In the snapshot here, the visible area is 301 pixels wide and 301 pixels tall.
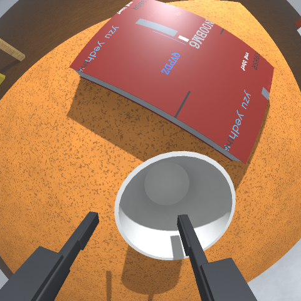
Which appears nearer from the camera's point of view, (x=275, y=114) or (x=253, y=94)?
(x=253, y=94)

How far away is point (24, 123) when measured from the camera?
0.554ft

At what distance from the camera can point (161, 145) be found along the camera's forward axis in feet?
0.550

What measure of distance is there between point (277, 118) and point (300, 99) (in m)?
0.119

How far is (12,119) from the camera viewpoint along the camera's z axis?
16.9 cm

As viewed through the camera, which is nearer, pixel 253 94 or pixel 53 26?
pixel 253 94

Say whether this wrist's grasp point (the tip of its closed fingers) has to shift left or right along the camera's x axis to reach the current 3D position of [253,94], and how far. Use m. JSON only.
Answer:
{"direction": "right", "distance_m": 0.138}

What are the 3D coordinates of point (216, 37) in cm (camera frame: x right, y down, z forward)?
(8.7, -14.8, 13.0)

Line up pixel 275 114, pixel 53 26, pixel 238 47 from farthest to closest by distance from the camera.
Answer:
1. pixel 53 26
2. pixel 275 114
3. pixel 238 47

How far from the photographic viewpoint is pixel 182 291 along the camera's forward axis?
0.582 ft

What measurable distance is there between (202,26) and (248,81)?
0.321ft

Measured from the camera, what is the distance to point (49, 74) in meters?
0.165

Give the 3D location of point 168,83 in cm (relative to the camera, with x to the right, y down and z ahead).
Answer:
(1.8, -6.9, 13.4)

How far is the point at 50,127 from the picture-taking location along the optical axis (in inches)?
6.63

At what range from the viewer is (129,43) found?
0.132 m

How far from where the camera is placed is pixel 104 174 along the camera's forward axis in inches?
6.68

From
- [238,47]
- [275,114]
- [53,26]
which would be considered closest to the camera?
[238,47]

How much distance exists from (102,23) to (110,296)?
537mm

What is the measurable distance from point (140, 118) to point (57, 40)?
146.2 cm

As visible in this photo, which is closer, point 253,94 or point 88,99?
point 253,94

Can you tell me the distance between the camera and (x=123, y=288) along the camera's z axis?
0.178 metres

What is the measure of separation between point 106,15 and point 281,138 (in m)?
1.486

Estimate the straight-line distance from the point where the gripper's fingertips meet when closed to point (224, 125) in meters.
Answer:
0.125

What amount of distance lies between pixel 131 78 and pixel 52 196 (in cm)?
19.9

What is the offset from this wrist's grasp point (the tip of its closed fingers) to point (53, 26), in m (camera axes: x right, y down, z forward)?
(-1.011, -1.374, 0.715)

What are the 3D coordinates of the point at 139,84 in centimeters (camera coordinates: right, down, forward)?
(-1.1, -6.8, 13.4)
